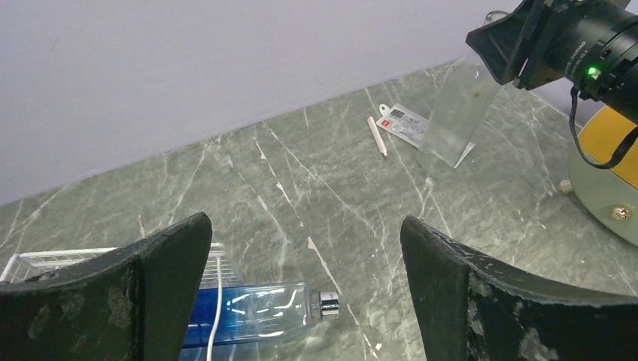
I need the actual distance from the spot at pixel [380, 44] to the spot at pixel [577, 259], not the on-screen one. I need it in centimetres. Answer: 50.6 cm.
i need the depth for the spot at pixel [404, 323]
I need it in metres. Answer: 0.416 m.
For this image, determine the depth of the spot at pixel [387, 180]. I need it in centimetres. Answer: 55.9 cm.
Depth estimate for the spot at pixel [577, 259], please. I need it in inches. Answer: 18.6 in.
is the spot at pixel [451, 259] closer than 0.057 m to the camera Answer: Nope.
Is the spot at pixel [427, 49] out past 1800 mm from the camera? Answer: Nope.
